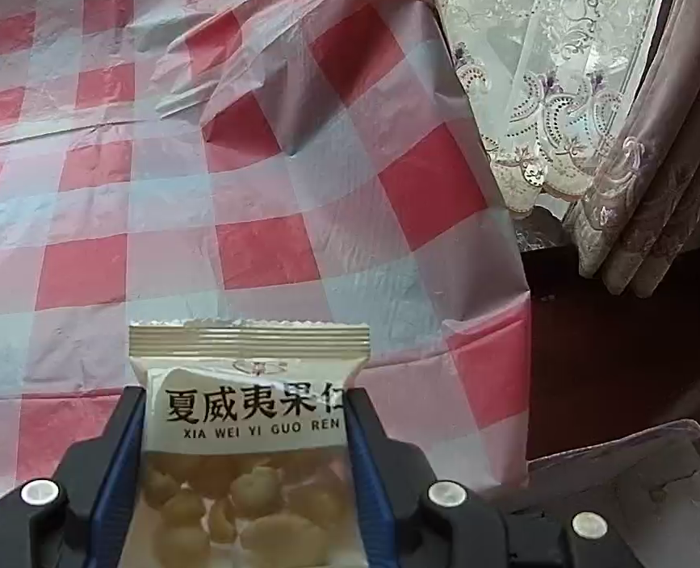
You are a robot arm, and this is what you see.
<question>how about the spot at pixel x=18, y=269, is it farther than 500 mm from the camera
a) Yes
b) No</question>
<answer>b</answer>
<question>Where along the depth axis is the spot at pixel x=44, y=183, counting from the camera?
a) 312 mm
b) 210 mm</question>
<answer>a</answer>
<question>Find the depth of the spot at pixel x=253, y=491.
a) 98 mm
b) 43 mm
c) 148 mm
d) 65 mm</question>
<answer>a</answer>
